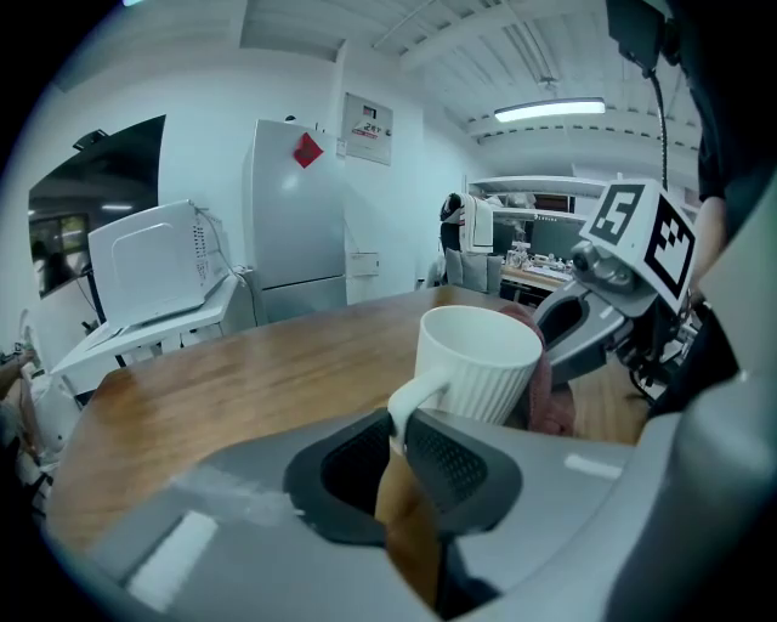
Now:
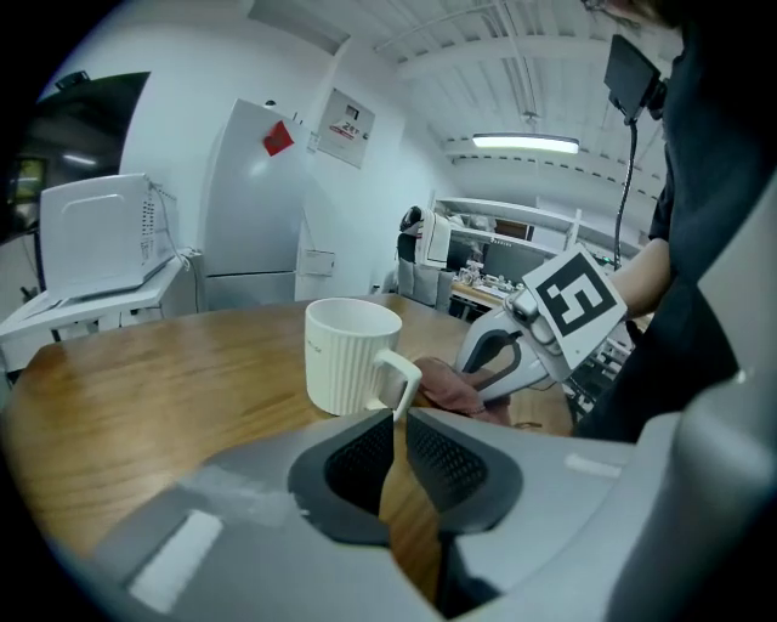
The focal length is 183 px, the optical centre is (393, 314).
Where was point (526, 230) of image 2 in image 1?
[567, 202]
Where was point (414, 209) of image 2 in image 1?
[452, 196]
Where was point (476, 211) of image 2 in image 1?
[513, 189]
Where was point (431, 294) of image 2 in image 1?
[482, 281]
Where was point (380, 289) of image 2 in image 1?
[425, 283]
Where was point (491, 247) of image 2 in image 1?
[535, 224]
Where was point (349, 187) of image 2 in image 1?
[381, 186]
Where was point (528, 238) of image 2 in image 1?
[571, 210]
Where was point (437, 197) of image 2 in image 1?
[470, 180]
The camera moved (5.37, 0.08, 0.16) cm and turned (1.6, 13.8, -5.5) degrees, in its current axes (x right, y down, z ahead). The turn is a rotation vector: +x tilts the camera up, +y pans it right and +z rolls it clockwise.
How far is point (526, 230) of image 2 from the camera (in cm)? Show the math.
Same point in image 1: (567, 202)
Lens distortion: too large to triangulate
Depth by eye ≈ 301.0 cm
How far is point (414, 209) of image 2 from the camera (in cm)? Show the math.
Same point in image 1: (452, 196)
Lens distortion: too large to triangulate
Depth by eye ≈ 121.7 cm
